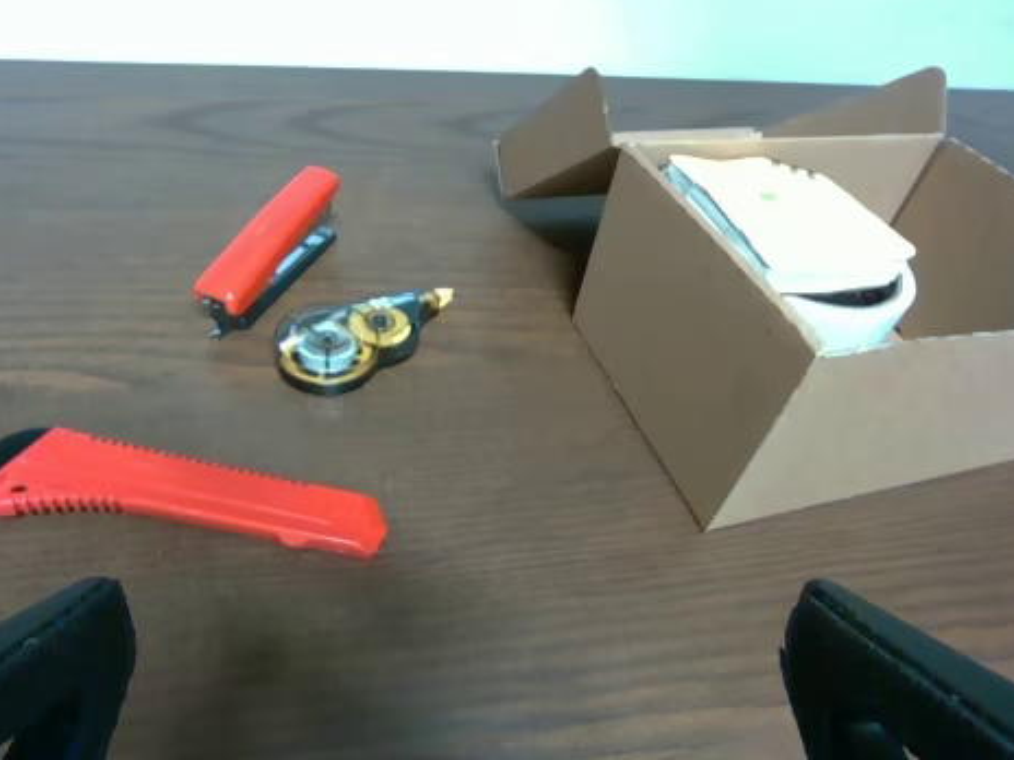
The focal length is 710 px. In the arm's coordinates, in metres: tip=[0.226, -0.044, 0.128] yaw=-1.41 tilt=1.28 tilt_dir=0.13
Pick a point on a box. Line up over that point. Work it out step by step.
Box: at (790, 429)
Going straight down, the gripper lands: below the picture
Error right in the picture ≈ 0.125 m
Error up in the picture ≈ 0.117 m
Picture right, in the arm's axes = (cos(yaw), sin(yaw)) = (cos(-1.41), sin(-1.41)) = (0.160, -0.987)
Picture up, in the arm's axes = (-sin(yaw), cos(yaw)) = (0.987, 0.160)
Move = error right × picture right + error up × picture up = 0.125 × (0.160, -0.987) + 0.117 × (0.987, 0.160) = (0.135, -0.105) m
Goal = tip + move = (0.226, -0.044) + (0.135, -0.105) = (0.361, -0.149) m
Distance to move = √(0.135² + (-0.105)²) = 0.171 m
Lined up before the move (within 0.02 m)? 0.171 ≥ 0.02, so no
